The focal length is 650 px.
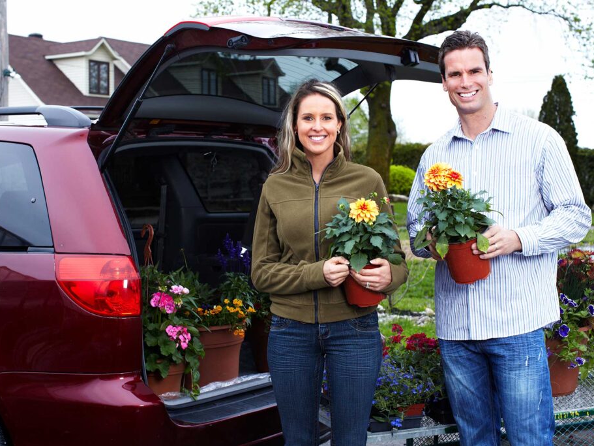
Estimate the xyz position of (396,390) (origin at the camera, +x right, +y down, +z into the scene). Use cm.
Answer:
(46, 76, 298)

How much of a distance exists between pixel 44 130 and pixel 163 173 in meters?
1.85

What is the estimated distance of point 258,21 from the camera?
2.67 meters

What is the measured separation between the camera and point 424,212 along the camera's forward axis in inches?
97.0

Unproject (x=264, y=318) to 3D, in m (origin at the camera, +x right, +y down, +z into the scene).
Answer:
(-0.19, 0.54, 3.72)

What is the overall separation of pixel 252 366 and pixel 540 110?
23543 mm

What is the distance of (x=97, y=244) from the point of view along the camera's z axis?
8.63ft

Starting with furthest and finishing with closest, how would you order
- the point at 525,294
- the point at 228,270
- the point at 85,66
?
the point at 85,66
the point at 228,270
the point at 525,294

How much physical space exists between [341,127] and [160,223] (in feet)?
7.90

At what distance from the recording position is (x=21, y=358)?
2572mm

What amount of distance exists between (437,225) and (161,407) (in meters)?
1.31

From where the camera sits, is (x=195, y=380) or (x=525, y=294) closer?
(x=525, y=294)

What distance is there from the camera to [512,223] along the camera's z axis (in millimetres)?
2440

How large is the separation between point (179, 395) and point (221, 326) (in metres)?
0.44

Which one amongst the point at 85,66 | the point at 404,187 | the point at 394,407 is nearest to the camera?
the point at 394,407

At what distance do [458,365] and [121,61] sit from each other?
1279 inches

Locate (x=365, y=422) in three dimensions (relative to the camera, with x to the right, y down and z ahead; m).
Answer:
(0.26, 0.75, 2.46)

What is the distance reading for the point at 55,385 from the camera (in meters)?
2.56

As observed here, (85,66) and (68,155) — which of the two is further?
(85,66)

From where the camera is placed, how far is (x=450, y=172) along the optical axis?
235cm

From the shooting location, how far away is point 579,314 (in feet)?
10.5

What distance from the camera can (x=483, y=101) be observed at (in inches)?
96.8
